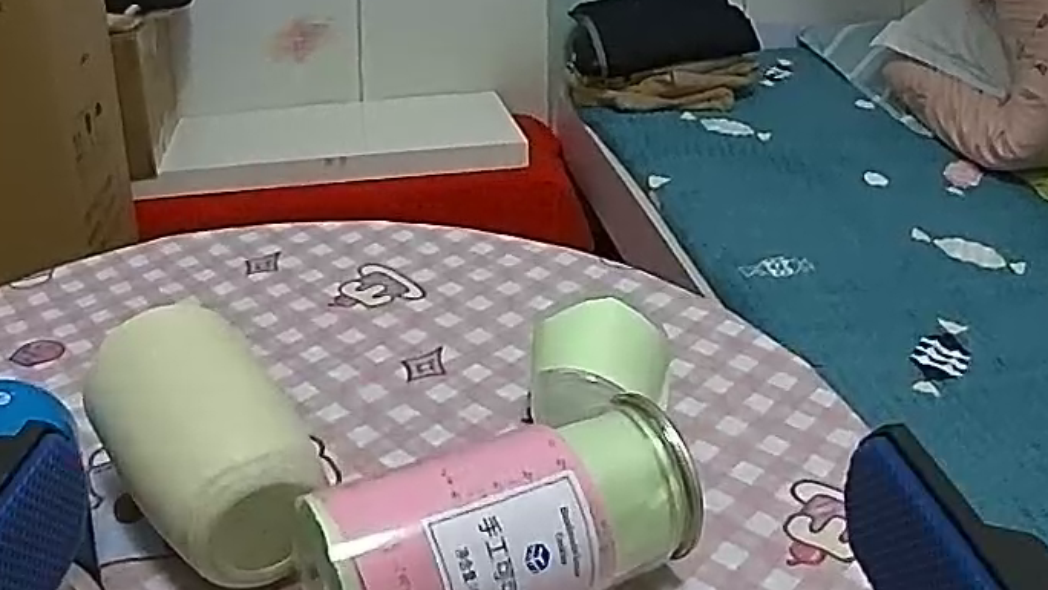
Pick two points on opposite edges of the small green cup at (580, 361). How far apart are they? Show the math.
Actual size ≈ 6.1 cm
Edges: (532, 371), (668, 345)
Size in the image = √((668 - 532)² + (371 - 345)²) = 138 px
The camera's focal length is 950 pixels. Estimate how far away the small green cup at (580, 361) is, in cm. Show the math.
Distance = focal length · actual size / size in the image = 950 · 6.1 / 138 = 42.0 cm
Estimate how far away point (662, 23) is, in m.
1.624
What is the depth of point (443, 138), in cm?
164.7
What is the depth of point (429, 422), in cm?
43.4
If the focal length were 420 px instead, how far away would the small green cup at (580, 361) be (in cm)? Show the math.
Distance = focal length · actual size / size in the image = 420 · 6.1 / 138 = 18.6 cm
